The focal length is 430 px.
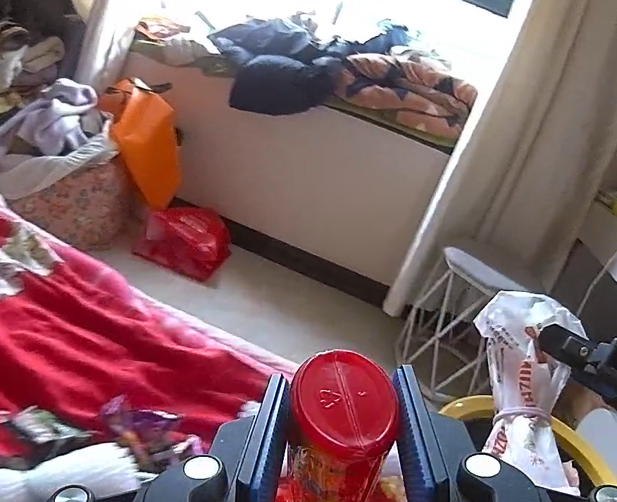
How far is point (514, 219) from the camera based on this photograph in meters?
1.338

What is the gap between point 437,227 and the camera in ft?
4.160

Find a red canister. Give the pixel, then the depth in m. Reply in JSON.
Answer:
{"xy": [341, 455], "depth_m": 0.093}

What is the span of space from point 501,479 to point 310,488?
0.189 feet

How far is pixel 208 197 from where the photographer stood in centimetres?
174.3

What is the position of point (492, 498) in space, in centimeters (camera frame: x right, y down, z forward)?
(3.2, 4.3, 6.2)

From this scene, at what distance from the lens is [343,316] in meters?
1.555

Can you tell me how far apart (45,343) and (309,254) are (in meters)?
1.395

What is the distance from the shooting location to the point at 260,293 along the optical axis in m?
1.532

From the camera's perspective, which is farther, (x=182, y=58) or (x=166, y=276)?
(x=182, y=58)

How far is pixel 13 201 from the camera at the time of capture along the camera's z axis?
46.60 inches

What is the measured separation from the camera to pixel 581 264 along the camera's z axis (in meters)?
1.296

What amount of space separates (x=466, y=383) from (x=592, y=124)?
37.78 inches

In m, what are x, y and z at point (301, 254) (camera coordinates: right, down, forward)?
(-0.029, 0.015, 1.719)

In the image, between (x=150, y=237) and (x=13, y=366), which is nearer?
(x=13, y=366)

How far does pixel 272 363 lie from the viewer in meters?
0.462

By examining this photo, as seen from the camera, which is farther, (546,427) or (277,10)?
(277,10)

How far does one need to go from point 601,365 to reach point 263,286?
4.749 feet
